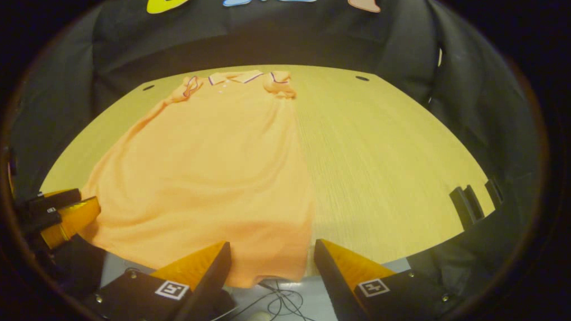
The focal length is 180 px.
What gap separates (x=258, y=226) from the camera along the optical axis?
148mm

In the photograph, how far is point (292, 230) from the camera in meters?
0.148

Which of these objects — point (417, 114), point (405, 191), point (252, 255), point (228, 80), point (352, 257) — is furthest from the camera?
point (228, 80)

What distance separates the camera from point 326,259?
0.107m

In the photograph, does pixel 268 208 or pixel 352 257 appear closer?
pixel 352 257

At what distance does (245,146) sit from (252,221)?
12.2 cm

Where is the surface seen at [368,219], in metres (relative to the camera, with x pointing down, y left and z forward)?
(0.066, -0.087, 0.161)

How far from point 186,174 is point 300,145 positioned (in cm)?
15.2

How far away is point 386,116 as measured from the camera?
0.339 metres

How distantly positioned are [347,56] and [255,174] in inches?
28.71

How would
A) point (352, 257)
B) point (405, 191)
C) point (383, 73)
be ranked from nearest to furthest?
point (352, 257)
point (405, 191)
point (383, 73)

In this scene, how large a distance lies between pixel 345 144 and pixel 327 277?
7.97 inches

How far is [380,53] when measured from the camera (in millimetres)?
573

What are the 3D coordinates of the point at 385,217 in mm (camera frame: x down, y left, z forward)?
(66, -110, 163)

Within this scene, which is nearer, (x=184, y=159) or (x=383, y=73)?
(x=184, y=159)

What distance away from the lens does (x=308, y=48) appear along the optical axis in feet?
1.913

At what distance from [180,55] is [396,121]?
80.8cm

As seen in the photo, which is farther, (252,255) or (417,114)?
(417,114)

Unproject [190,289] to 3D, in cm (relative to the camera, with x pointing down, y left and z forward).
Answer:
(7.2, 4.6, 5.7)

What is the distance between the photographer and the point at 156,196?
0.521 feet

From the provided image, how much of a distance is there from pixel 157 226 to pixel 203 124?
20.6 centimetres

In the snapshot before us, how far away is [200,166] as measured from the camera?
7.94 inches

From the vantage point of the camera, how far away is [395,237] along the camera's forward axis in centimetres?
14.4
